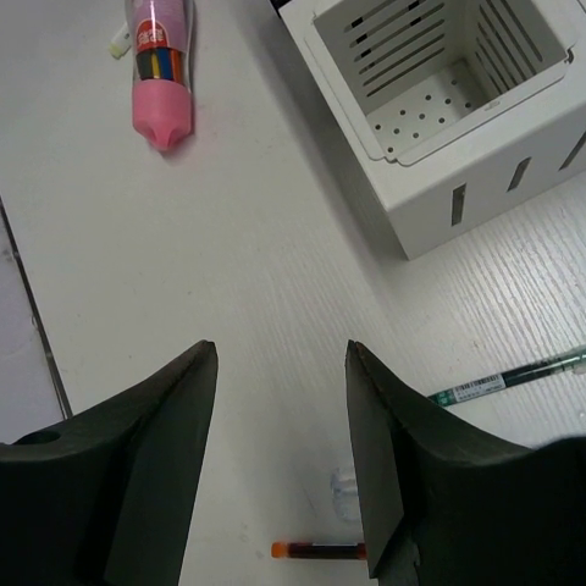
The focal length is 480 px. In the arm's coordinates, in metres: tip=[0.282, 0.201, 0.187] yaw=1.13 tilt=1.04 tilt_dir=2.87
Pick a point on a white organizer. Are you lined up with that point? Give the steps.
White organizer: at (567, 98)
Where the gripper would land if it went straight down: (366, 358)
Error right in the picture: about 0.095 m
Error up in the picture: about 0.094 m
Picture right, in the arm's axes = (cos(yaw), sin(yaw)) = (cos(1.13), sin(1.13)) = (0.427, 0.904)
Picture up, in the arm's axes = (-sin(yaw), cos(yaw)) = (-0.904, 0.427)
Move = error right * picture right + error up * picture up = 0.095 * (0.427, 0.904) + 0.094 * (-0.904, 0.427) = (-0.044, 0.126) m
New position = tip + move = (0.282, 0.201) + (-0.044, 0.126) = (0.238, 0.327) m
Length of the move = sqrt((-0.044)^2 + 0.126^2) = 0.133 m
Lined up (within 0.02 m)? 0.133 >= 0.02, so no
